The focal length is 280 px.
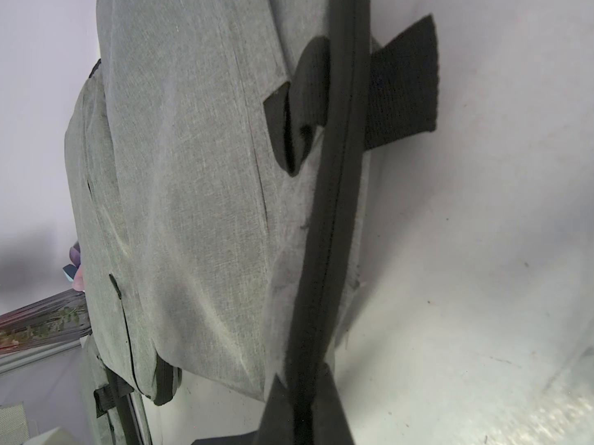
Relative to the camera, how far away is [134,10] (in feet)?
0.62

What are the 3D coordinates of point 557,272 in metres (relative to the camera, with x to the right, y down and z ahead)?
(0.097, 0.017, 0.100)

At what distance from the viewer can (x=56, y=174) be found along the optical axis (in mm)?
545

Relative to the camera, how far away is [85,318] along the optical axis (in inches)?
24.60

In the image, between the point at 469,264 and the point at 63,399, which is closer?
the point at 469,264

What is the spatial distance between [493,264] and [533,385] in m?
0.05

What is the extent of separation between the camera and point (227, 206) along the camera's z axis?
142 millimetres

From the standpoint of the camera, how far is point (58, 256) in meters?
0.65

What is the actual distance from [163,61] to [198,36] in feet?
0.15

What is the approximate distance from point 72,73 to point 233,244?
52.4 centimetres

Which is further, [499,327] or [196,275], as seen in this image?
[196,275]

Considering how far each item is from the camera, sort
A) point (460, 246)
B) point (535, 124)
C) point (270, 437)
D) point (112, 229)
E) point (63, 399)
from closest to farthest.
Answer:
point (270, 437)
point (535, 124)
point (460, 246)
point (112, 229)
point (63, 399)

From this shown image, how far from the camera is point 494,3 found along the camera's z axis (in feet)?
0.34

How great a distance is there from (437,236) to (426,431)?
3.78 inches

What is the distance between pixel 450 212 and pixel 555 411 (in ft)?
0.27

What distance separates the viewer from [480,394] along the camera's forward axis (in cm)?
12.2

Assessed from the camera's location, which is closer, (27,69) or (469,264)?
(469,264)

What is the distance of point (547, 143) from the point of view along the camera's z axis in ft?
0.32

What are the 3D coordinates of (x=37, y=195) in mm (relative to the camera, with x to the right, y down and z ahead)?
(-510, -49, 549)

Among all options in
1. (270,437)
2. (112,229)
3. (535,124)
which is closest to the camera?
(270,437)

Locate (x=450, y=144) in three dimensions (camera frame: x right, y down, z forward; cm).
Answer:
(6.7, -3.1, 11.8)

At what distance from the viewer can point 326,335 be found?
79 millimetres

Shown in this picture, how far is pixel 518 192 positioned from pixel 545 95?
3.3cm
